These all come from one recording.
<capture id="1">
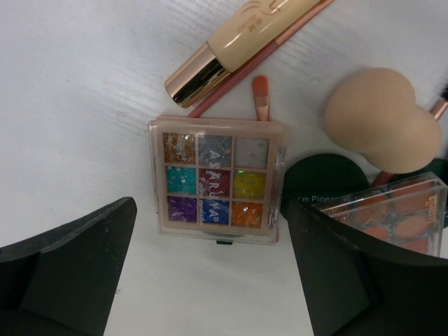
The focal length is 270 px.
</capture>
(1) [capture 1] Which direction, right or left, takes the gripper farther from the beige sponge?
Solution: left
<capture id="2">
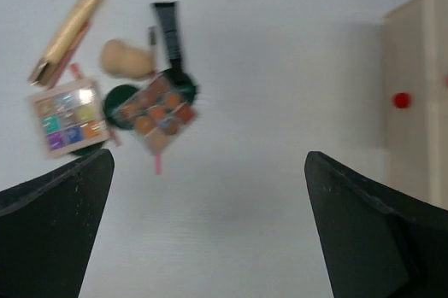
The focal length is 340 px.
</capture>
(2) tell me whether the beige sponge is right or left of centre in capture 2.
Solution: left
